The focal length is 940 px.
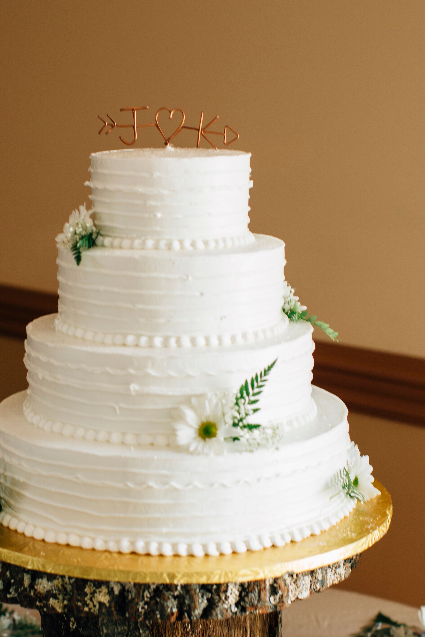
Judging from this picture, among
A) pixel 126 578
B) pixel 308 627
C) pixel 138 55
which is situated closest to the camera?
pixel 126 578

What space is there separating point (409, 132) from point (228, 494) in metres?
1.60

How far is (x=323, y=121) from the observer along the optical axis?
10.5 feet

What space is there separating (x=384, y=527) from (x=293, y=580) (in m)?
0.32

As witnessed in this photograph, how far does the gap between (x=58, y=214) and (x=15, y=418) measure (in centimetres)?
202

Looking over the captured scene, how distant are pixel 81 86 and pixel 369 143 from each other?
1.36 metres

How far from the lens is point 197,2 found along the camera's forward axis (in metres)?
3.47

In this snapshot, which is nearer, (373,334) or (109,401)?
(109,401)

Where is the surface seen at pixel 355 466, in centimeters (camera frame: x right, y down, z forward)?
(33, 34, 217)

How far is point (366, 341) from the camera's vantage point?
322 cm

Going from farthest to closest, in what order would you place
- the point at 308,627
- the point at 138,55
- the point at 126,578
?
the point at 138,55, the point at 308,627, the point at 126,578

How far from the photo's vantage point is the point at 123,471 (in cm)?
185

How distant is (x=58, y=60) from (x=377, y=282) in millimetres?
1719

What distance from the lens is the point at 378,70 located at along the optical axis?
10.0 ft

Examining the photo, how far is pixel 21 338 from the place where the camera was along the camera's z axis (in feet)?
13.9

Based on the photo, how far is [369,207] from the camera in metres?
3.14

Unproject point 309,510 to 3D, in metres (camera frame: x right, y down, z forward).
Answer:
(0.21, 0.41, 1.99)

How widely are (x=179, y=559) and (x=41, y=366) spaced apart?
52 cm

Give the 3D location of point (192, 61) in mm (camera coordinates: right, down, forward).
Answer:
(-76, -953, 3513)

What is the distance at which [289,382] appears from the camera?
2027 millimetres

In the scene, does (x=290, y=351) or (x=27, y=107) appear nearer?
(x=290, y=351)

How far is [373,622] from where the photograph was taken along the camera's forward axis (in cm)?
278

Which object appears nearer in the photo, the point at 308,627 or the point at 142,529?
the point at 142,529
